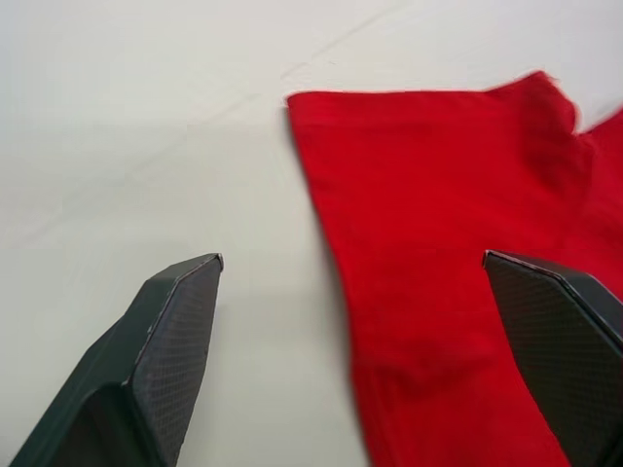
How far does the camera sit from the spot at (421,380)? 10.8 cm
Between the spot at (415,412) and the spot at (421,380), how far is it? 0.9 cm
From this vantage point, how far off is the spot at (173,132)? 16.2 cm
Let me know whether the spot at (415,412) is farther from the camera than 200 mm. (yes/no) No
